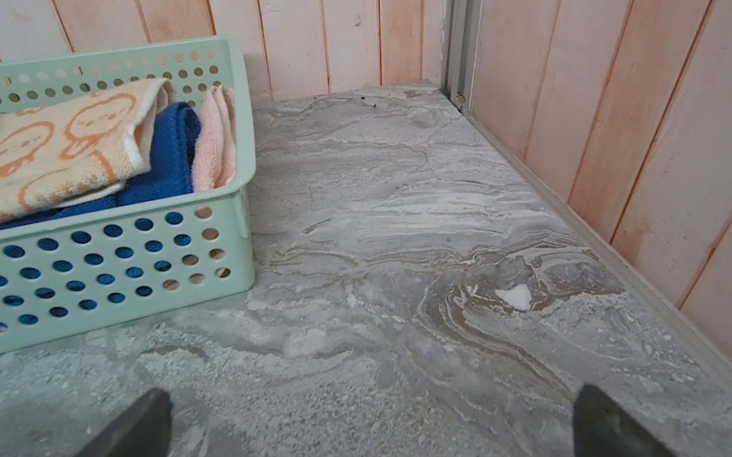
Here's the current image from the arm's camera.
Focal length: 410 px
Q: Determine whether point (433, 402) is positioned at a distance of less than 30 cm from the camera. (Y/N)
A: Y
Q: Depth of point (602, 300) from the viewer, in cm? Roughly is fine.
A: 26 cm
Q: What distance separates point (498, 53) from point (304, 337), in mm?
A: 361 mm
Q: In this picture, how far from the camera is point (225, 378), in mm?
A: 232 mm
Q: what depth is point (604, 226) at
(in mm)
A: 360 mm
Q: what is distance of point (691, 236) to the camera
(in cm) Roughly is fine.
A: 28 cm
